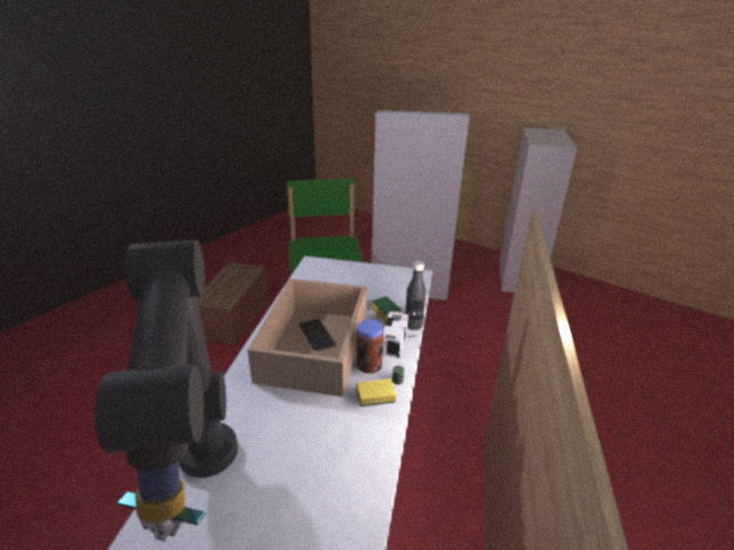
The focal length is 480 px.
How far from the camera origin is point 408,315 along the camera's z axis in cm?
152.1

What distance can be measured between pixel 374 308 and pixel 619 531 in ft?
3.303

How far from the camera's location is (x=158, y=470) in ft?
2.069

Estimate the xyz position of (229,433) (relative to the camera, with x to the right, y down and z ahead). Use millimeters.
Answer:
(-326, 378, 1113)

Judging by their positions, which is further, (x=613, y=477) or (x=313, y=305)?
(x=613, y=477)

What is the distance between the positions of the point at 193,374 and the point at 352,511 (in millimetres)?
548

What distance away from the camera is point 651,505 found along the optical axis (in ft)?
6.650

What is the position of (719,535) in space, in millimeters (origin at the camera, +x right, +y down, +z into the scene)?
(1360, 1010, 1928)

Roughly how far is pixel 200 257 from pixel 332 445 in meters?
0.563

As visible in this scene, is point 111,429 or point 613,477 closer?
point 111,429

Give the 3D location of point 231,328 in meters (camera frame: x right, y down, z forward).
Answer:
(-0.809, 0.318, 2.782)

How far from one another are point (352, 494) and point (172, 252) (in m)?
0.637

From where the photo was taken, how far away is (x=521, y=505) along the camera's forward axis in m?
1.289

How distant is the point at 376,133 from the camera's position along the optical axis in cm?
284.8

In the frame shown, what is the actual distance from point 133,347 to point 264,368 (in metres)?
0.620

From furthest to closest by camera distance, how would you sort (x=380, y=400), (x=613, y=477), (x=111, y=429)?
1. (x=613, y=477)
2. (x=380, y=400)
3. (x=111, y=429)

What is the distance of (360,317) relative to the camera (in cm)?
146.7

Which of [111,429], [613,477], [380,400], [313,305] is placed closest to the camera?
[111,429]

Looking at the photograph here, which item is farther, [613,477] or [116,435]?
[613,477]

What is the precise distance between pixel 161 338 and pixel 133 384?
0.092 m

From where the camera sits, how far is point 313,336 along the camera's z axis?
148.4 cm

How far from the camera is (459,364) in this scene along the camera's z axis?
274.8 cm

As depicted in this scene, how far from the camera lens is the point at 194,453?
3.440ft
